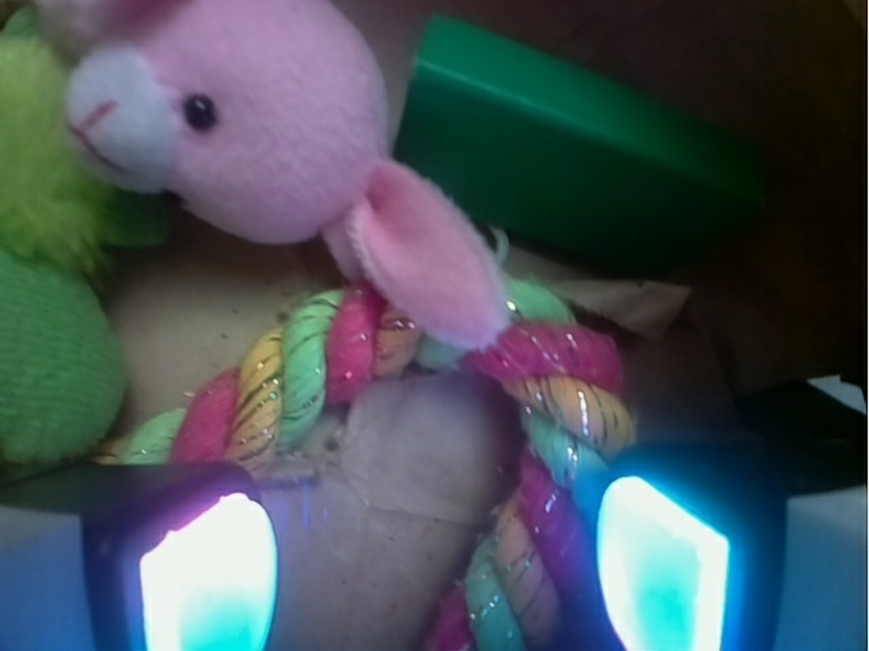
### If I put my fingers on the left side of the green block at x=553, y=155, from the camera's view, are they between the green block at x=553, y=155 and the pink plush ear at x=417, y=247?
yes

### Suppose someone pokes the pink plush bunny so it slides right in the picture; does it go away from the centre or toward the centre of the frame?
toward the centre

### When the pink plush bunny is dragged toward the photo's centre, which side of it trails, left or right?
left

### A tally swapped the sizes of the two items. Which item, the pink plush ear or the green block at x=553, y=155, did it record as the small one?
the green block

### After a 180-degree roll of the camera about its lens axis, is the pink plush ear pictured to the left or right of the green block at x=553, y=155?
right

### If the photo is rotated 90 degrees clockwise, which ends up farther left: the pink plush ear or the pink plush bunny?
the pink plush ear

